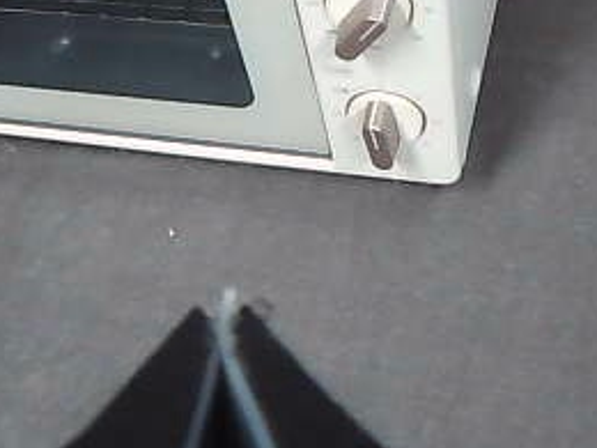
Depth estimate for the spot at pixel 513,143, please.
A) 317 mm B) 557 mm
B
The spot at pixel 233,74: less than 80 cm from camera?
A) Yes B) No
A
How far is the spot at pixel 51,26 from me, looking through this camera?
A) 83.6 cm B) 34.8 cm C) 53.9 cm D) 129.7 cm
C
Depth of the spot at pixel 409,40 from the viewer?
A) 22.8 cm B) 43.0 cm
B
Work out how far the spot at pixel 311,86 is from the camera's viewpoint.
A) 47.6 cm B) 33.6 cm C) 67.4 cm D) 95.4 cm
A
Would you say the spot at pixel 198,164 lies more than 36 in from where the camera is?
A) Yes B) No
B
